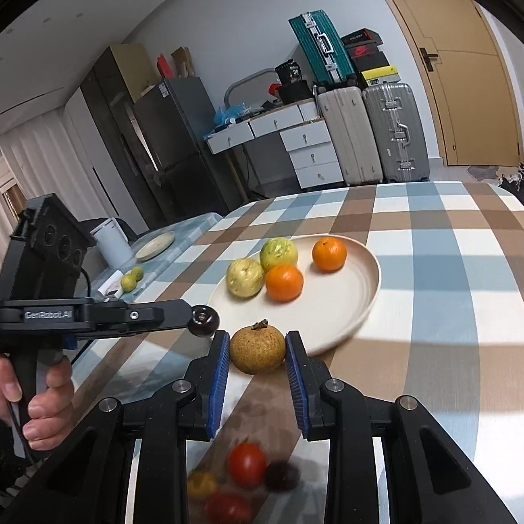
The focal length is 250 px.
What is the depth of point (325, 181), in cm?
205.1
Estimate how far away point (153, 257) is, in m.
1.11
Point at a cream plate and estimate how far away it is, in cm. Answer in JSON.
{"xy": [160, 242], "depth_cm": 118.0}
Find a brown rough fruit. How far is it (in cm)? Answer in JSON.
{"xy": [256, 348], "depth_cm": 13.0}
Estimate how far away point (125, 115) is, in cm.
246.7
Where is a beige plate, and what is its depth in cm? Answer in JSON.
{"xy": [333, 304], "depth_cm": 29.9}
